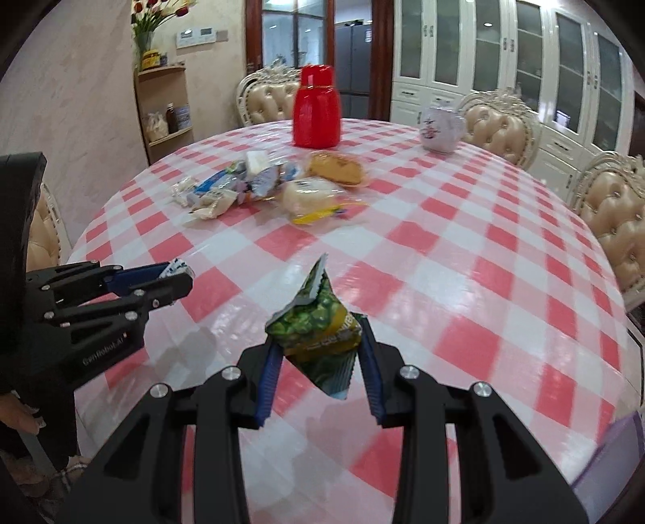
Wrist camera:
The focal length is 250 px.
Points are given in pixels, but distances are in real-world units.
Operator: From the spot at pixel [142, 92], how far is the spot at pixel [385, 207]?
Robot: About 51.3 inches, straight-line.
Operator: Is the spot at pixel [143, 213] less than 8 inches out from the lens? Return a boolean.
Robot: false
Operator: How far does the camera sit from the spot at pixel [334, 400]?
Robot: Maybe 6.0 inches.
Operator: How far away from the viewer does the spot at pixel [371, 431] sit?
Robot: Around 5.3 inches.
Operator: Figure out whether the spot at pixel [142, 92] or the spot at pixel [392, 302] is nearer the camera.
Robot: The spot at pixel [392, 302] is the nearer one.
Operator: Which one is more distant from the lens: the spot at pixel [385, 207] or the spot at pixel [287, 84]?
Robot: The more distant is the spot at pixel [287, 84].
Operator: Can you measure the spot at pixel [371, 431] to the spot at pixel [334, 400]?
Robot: Looks like 1.4 inches.
